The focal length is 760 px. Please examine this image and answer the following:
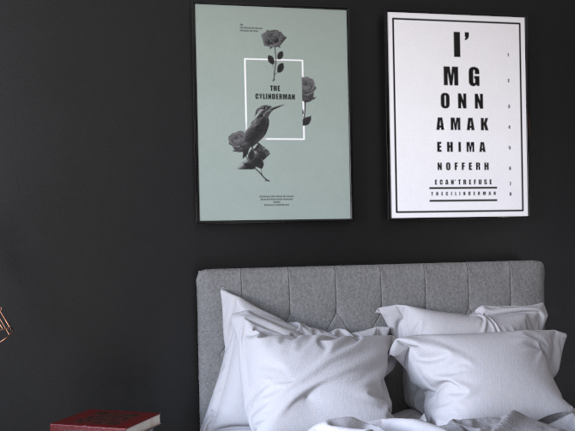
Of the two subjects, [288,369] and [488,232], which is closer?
[288,369]

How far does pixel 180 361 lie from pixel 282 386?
817 millimetres

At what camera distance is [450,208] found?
3.93 metres

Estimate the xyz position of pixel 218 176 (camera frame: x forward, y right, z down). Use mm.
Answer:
(3722, -336, -191)

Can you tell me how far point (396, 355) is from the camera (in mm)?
3365

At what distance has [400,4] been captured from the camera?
398cm

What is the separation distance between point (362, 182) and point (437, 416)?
4.17 feet

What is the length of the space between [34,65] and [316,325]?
1812mm

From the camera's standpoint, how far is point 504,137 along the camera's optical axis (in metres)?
4.00

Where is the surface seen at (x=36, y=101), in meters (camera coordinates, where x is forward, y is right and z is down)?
(3.63, -1.18, -0.53)

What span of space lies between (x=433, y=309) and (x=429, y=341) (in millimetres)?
435

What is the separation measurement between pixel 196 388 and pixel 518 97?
88.5 inches

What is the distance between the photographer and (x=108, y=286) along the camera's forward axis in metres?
3.66

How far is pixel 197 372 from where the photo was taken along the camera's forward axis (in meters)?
3.72

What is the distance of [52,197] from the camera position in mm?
3626

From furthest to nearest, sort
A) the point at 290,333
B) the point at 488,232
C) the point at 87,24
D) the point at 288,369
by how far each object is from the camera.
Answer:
the point at 488,232 > the point at 87,24 > the point at 290,333 > the point at 288,369

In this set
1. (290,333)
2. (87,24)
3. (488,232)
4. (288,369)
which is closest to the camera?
(288,369)

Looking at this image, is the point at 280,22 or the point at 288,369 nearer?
the point at 288,369

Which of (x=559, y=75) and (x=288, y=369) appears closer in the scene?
(x=288, y=369)

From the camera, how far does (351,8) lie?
3.93 meters

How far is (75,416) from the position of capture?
3.12 meters

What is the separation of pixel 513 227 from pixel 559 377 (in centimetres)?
86

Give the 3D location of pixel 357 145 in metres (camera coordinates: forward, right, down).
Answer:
(3.91, 0.36, -0.36)
